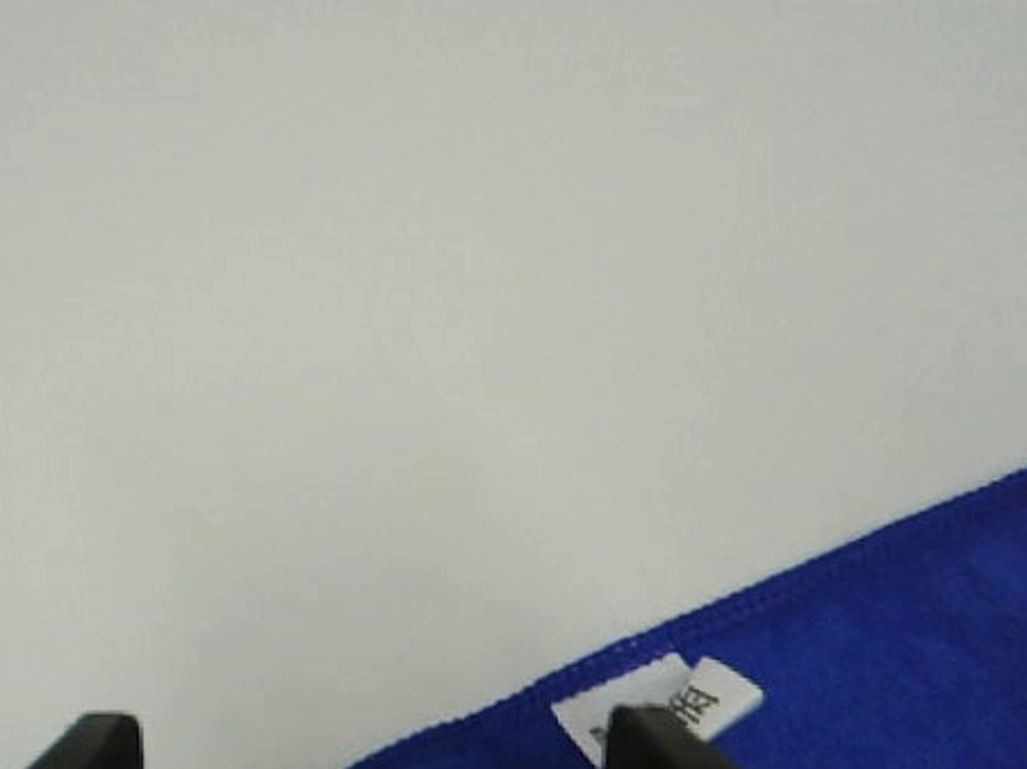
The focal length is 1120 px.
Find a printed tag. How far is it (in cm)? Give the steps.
Pixel: (584, 715)
Edge pixels: (573, 740), (657, 659)
Size in pixels = sqrt((657 - 573)^2 + (740 - 659)^2) = 117 px
Actual size: about 2.2 cm
Distance = focal length * actual size / size in pixels = 1120 * 2.2 / 117 = 21.1 cm
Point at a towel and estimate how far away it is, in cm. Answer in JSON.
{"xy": [923, 658], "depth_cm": 20.1}
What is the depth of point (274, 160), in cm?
31.9
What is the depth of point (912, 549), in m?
0.215
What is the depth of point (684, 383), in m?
0.248
